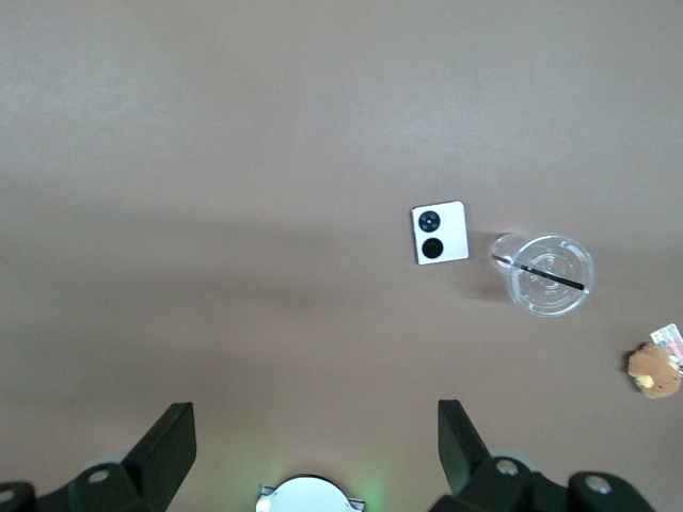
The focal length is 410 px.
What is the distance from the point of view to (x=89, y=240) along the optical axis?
650 mm

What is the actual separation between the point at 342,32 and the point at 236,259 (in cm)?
36.3

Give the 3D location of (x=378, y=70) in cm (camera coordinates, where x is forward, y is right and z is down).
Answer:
(57.4, 4.8, -26.1)

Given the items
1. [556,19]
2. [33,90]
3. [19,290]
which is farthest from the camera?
[19,290]

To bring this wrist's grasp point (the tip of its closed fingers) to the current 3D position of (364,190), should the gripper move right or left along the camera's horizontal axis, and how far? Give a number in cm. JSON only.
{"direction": "right", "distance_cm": 4.1}

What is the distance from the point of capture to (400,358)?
0.656 meters

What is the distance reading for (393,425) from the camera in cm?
68.0

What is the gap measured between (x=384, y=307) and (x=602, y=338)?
337mm

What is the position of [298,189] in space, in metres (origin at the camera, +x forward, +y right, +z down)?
(0.614, -0.068, -0.102)

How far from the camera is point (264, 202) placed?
621 millimetres

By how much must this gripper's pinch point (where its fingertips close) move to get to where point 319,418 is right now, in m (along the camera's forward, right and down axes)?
(0.522, -0.030, 0.208)

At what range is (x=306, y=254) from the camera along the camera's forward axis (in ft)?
2.075

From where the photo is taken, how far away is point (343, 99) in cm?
58.5

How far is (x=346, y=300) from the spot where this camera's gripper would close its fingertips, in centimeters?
47.9

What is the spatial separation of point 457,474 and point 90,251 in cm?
69.1

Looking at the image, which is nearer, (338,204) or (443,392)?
(338,204)

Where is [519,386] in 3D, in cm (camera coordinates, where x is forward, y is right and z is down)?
(65.2, 27.8, 20.5)

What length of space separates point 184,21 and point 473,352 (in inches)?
25.53

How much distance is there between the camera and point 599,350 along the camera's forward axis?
63.2 centimetres

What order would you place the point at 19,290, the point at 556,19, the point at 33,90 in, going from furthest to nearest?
the point at 19,290, the point at 33,90, the point at 556,19

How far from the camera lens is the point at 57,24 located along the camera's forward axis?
0.589 metres

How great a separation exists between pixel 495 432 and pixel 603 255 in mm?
326

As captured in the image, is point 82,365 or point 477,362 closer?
point 477,362

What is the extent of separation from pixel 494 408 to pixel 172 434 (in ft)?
2.093

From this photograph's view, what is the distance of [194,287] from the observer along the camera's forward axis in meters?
0.655

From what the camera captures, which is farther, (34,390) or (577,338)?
(34,390)

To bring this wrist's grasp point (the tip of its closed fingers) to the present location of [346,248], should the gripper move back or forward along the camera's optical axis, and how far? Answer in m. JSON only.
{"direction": "forward", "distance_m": 0.463}
